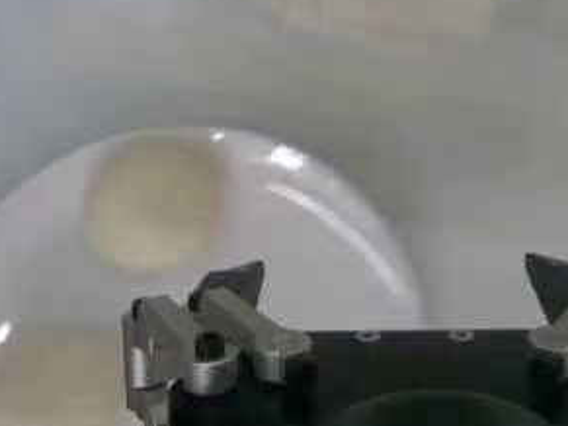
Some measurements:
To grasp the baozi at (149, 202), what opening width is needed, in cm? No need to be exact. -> 8 cm or so.
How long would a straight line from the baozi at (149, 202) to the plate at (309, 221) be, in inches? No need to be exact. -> About 4 in.
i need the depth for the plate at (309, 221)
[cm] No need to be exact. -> It's about 43 cm away.
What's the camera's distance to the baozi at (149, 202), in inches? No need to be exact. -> Depth: 16 in.
